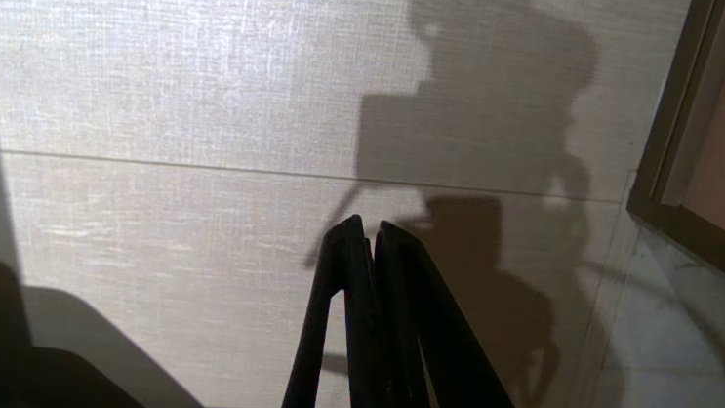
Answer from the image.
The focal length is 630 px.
what depth is the surface at (226, 82) at
41.0cm

Please report the distance between the lens and the surface at (113, 55).
40.3cm

How far is the surface at (247, 179) located from the surface at (473, 257)?
16.5cm

What's the depth of the surface at (473, 257) in this frame?
44.9cm

